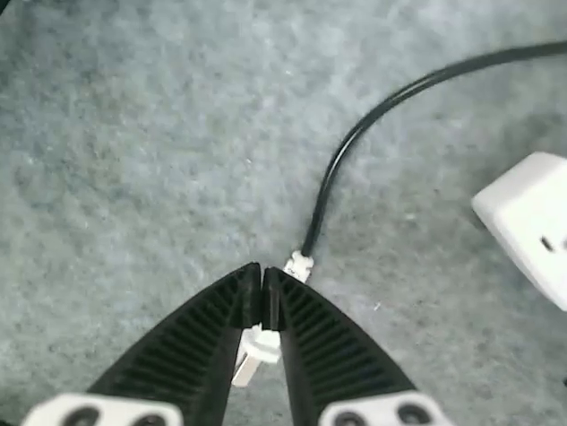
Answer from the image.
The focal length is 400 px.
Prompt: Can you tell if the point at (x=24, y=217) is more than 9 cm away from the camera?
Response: Yes

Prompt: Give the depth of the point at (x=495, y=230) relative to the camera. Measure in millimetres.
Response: It's about 133 mm away.

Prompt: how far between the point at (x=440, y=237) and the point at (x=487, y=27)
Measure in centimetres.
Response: My estimate is 7.1 cm.

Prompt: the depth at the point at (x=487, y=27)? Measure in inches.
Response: 4.8 in or so.

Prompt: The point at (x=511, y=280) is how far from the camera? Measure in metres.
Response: Close to 0.154 m.

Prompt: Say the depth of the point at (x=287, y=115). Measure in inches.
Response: 5.2 in from the camera.

